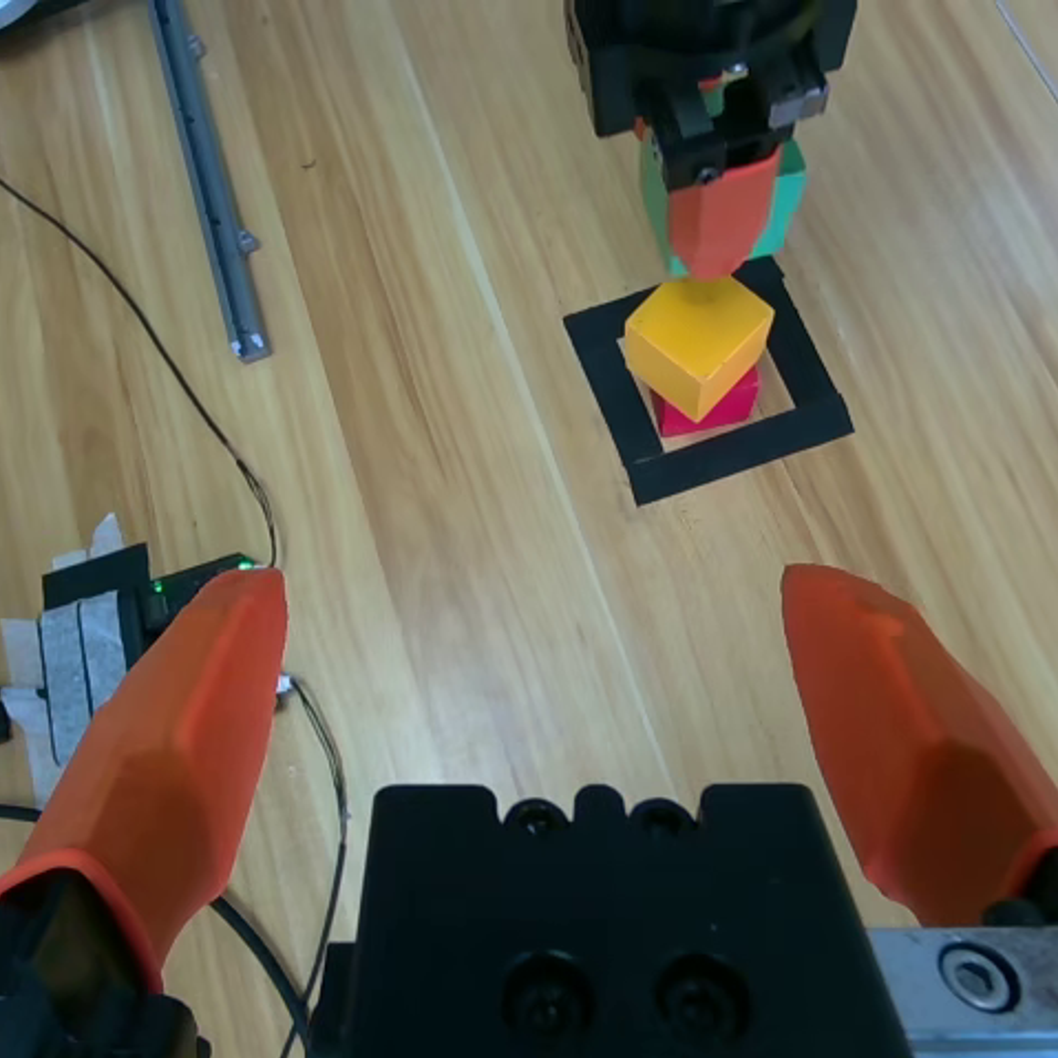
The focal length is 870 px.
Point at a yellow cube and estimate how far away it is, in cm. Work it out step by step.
Position in the image: (694, 336)
Edges: (651, 386), (741, 286)
Size in pixels = sqrt((741 - 651)^2 + (386 - 286)^2) = 135 px
Real size ≈ 5.0 cm
Depth = focal length * real size / size in pixels = 870 * 5.0 / 135 = 32.2 cm
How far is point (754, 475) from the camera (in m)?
0.386
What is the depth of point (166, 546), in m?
0.419
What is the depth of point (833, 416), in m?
0.387
